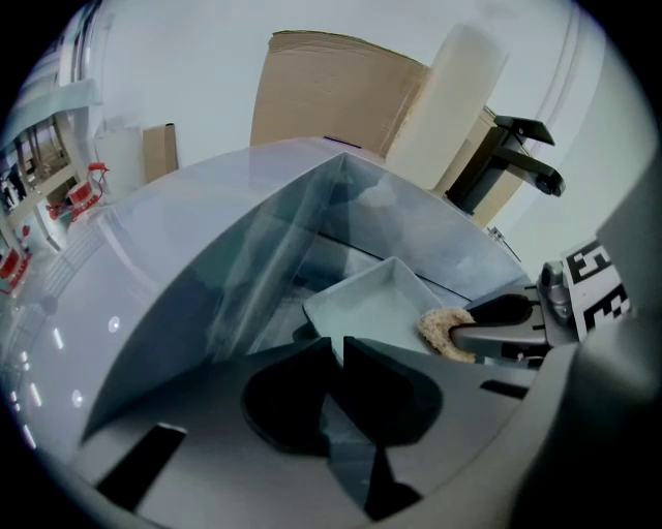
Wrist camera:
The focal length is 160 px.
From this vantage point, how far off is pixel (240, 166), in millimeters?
roughly 61 mm
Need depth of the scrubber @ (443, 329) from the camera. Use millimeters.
roughly 145 mm
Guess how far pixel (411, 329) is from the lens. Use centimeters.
roughly 18.5 cm
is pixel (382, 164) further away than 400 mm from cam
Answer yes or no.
no
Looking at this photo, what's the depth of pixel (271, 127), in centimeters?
roughly 26.9 cm
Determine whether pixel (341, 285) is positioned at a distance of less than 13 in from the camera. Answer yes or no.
yes
